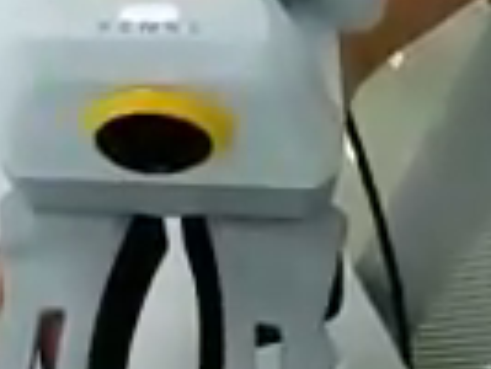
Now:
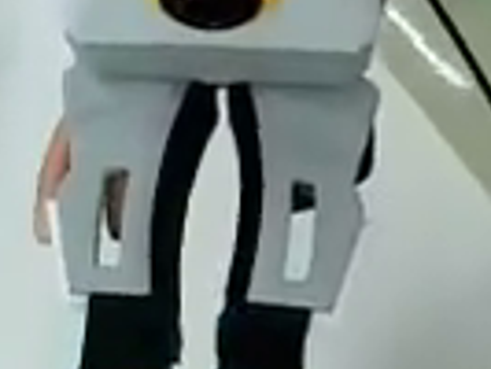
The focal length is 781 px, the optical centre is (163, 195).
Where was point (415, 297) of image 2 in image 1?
hidden
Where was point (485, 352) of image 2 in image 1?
out of view
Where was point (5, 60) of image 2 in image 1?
out of view
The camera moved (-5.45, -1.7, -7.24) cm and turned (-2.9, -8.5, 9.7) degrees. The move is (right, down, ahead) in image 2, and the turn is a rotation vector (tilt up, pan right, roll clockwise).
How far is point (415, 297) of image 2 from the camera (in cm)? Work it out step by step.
Match in image 1: hidden, so can't triangulate
Depth ≈ 39.7 cm
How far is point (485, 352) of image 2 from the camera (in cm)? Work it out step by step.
Match in image 1: out of view, so can't triangulate
Depth ≈ 35.1 cm
